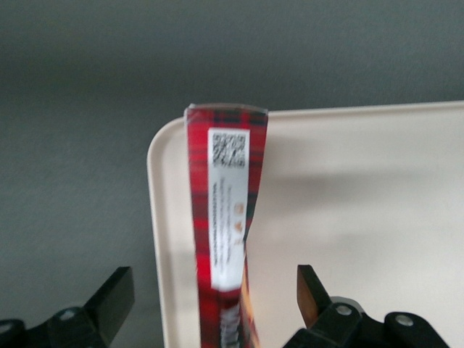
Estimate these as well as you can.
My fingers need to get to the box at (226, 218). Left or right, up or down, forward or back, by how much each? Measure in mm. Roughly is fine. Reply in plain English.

Looks like 8 mm to the right, 38 mm up and 26 mm back.

